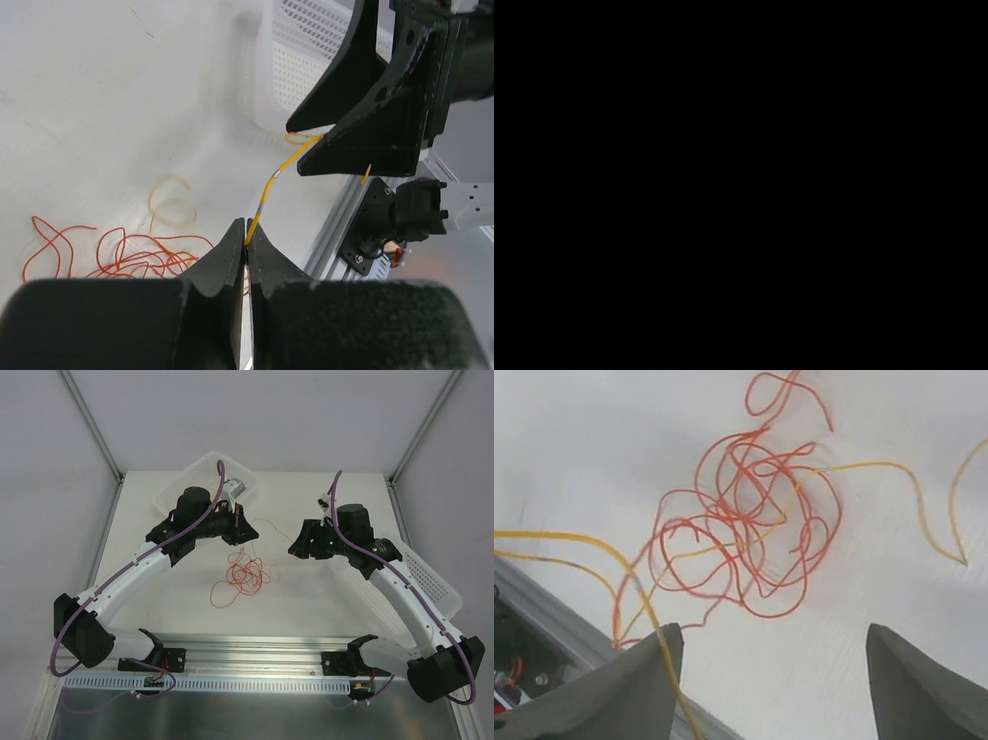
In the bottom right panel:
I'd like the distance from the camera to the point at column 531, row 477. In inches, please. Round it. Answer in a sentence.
The distance from the camera to the point at column 531, row 477 is 23 in.
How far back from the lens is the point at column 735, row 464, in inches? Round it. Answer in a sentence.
Relative to the camera, the point at column 735, row 464 sits at a depth of 17 in.
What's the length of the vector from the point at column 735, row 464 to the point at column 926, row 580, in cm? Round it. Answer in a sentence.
From the point at column 735, row 464 to the point at column 926, row 580 it is 19 cm.
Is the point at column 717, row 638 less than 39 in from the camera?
Yes
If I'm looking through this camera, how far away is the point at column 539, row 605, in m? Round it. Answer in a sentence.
From the viewpoint of this photo, the point at column 539, row 605 is 0.58 m away.
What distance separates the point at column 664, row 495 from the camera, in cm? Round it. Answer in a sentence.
The point at column 664, row 495 is at a depth of 47 cm.
